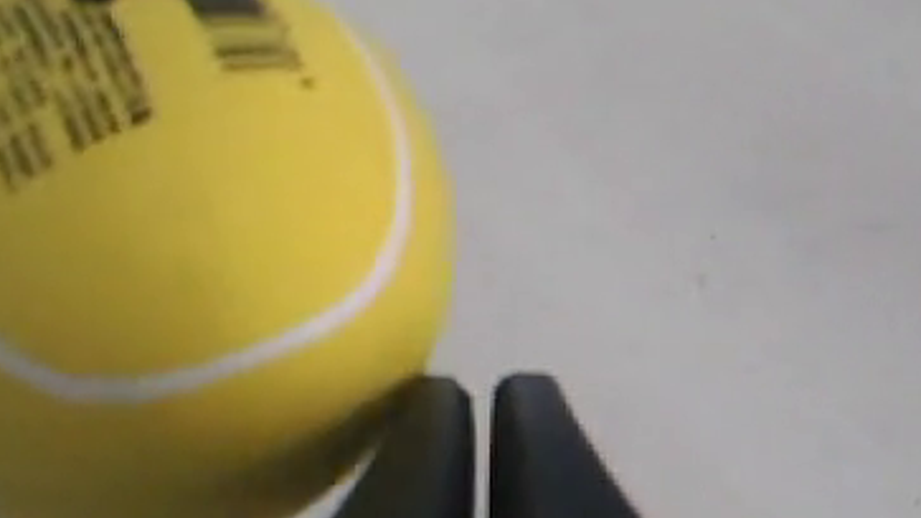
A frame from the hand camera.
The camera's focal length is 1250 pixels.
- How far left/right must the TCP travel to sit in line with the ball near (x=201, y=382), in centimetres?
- I'd say 2.4 cm to the left.
